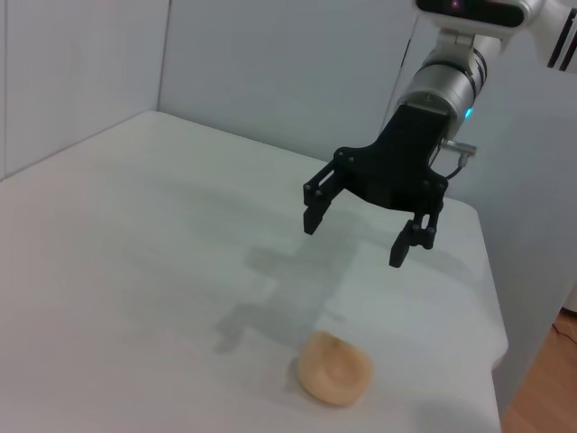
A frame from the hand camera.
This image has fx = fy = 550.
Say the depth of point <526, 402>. 61.6 inches
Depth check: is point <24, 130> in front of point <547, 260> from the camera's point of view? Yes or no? Yes
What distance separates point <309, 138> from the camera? 38.1 inches
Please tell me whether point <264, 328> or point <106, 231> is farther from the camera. Point <106, 231>
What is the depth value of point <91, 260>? 21.5 inches
